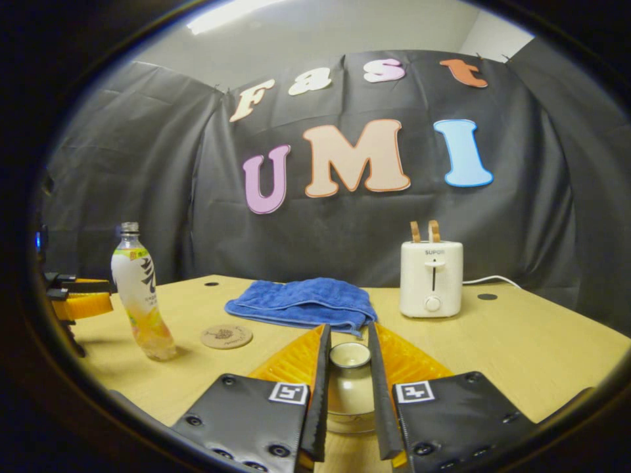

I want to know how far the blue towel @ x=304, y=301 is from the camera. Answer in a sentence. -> The blue towel @ x=304, y=301 appears at a camera distance of 42.5 centimeters.
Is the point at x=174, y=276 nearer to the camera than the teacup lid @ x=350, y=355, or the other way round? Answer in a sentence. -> Depth-wise, of the teacup lid @ x=350, y=355 and the point at x=174, y=276, the nearer is the teacup lid @ x=350, y=355.
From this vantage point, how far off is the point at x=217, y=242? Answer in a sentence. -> The estimated depth of the point at x=217, y=242 from the camera is 97.8 centimeters.
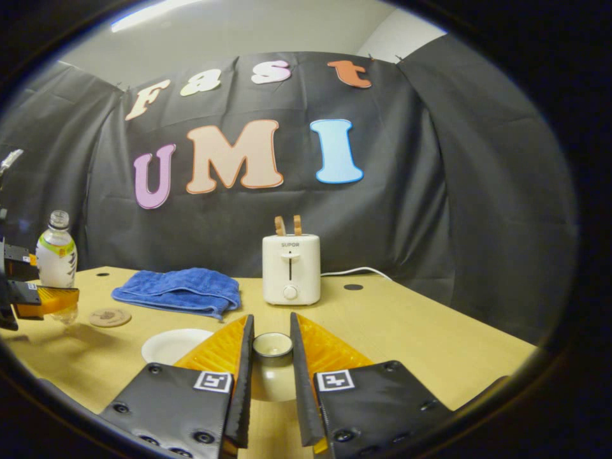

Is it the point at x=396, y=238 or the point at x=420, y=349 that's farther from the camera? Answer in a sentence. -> Of the point at x=396, y=238 and the point at x=420, y=349, the more remote from the camera is the point at x=396, y=238.
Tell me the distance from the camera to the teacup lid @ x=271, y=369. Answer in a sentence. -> The distance from the camera to the teacup lid @ x=271, y=369 is 9.4 centimeters.
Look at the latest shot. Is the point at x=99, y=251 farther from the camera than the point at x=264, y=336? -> Yes
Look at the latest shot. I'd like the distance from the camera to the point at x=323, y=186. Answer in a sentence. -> The distance between the lens and the point at x=323, y=186 is 78.9 centimeters.
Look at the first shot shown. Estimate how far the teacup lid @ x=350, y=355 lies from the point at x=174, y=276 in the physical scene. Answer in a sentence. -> The straight-line distance between the point at x=174, y=276 and the teacup lid @ x=350, y=355 is 106.6 centimeters.
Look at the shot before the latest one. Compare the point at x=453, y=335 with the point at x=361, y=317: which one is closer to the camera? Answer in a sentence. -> Looking at the point at x=453, y=335 and the point at x=361, y=317, the camera sits closer to the point at x=453, y=335.
